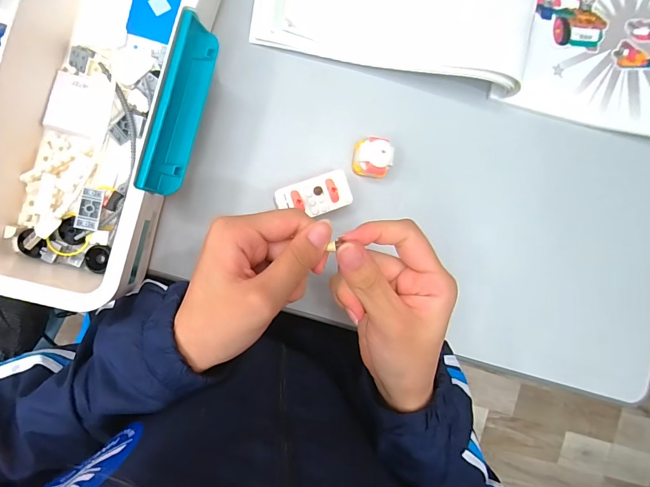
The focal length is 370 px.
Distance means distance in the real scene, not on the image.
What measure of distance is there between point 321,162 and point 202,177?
10.9cm

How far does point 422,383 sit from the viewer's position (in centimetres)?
25.2

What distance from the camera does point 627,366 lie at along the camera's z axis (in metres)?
0.418

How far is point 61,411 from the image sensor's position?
23.1 cm

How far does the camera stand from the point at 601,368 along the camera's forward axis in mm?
422

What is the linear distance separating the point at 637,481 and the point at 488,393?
0.580 metres

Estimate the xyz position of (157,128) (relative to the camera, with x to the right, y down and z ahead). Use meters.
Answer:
(-0.114, -0.078, 0.239)

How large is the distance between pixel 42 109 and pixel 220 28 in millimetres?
158

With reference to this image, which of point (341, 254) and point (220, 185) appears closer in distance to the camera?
point (341, 254)

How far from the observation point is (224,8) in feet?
1.018

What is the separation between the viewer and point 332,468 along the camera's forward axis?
0.234m

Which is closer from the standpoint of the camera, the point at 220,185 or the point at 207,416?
the point at 207,416

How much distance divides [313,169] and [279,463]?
0.235 m

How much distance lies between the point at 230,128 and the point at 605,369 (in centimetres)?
45.7

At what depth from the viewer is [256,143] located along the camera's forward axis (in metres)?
0.327

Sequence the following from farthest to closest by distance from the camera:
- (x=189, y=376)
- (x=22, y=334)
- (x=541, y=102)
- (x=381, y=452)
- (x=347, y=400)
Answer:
(x=22, y=334), (x=541, y=102), (x=347, y=400), (x=381, y=452), (x=189, y=376)

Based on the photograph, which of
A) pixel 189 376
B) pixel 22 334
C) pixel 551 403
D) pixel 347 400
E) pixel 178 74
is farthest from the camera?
pixel 551 403

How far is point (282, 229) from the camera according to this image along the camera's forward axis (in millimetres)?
215

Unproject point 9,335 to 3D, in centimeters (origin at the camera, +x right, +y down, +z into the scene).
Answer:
(-41.9, 12.2, 44.8)

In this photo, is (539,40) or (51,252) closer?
(51,252)

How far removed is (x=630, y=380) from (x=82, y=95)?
1.929 ft

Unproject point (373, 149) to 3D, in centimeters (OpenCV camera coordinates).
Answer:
(4.0, -8.1, 32.2)

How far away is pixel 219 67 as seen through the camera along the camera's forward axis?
1.020 feet
